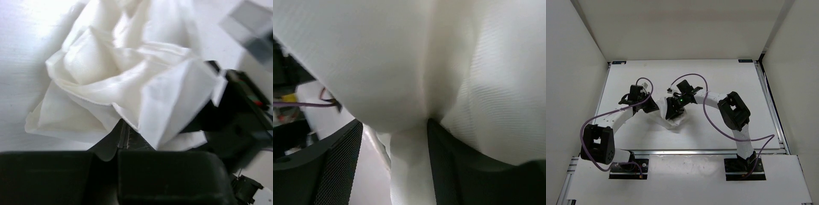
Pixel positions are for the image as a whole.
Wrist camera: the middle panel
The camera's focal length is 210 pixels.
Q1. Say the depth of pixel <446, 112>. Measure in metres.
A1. Pixel <446, 112> sits about 0.137 m away.

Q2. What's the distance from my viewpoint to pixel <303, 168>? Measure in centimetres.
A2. Roughly 6.3 cm.

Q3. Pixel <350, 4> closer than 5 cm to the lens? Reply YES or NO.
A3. NO

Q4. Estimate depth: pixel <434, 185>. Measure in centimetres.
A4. I'd estimate 11.8 cm.

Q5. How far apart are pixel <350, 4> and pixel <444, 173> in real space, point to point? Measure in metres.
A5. Around 0.090 m.

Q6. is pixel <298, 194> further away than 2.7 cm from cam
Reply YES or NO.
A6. YES

